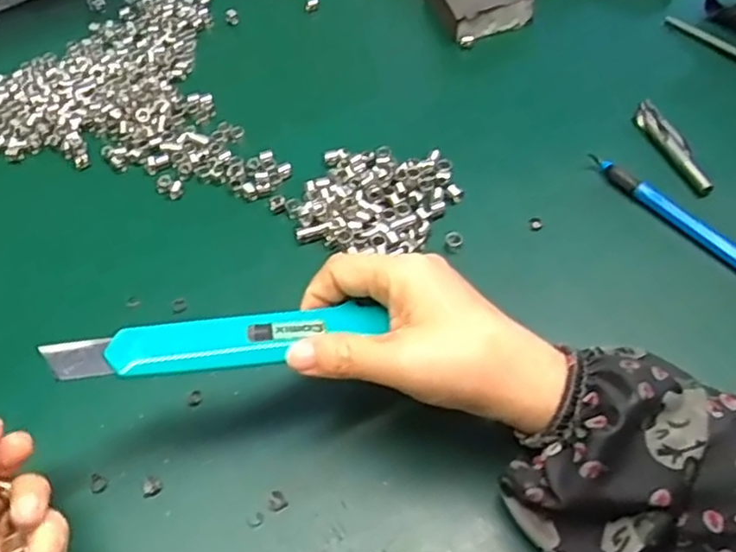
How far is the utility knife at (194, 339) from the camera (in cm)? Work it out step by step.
Edge pixels: (47, 364), (390, 323)
Real span across the line of sight ≈ 15.6 cm
Span in the image = √((390 − 47)² + (364 − 323)²) = 345 px
Focal length ≈ 680 px
Distance = focal length × real span ÷ span in the image = 680 × 15.6 ÷ 345 = 30.7 cm
